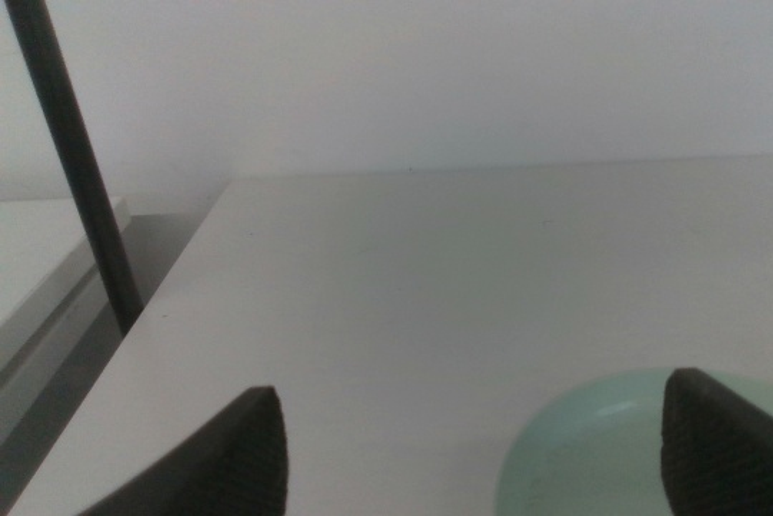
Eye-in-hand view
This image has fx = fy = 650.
Advance the TCP 20 cm along its approach direction: would it remain short of the green dish @ 594,456? True or false?
Answer:
false
How distant is the dark vertical post @ 80,158 from the gripper fingertips? Answer in centimeters. Digits only.
Answer:
34.9
Test item: indicate whether the green dish @ 594,456 is located left or right of the gripper.
Answer:
right
To aim straight at the green dish @ 594,456, how far up or down in the gripper frame should the gripper travel? Answer in centimeters. Digits only. Count down as positive.
Answer:
12.8
